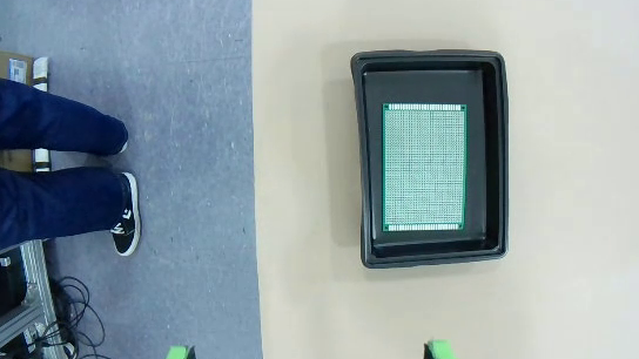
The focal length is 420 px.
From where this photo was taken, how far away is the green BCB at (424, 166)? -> 38.3 centimetres
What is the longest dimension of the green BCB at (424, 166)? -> 12.0 centimetres
